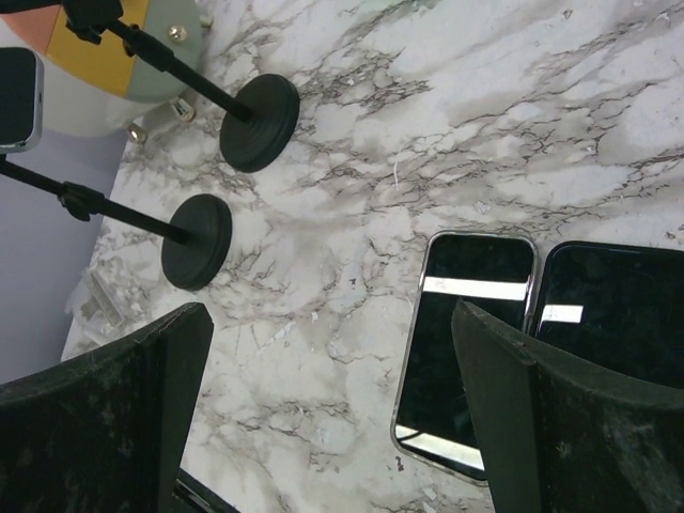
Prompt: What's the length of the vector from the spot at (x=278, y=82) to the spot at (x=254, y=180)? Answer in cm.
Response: 11 cm

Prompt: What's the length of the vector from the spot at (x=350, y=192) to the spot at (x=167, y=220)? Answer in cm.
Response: 29 cm

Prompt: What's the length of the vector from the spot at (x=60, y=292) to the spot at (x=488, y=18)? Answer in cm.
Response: 72 cm

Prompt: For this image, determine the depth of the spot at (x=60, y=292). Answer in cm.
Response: 68 cm

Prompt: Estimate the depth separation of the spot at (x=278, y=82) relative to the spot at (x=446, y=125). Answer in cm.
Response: 12 cm

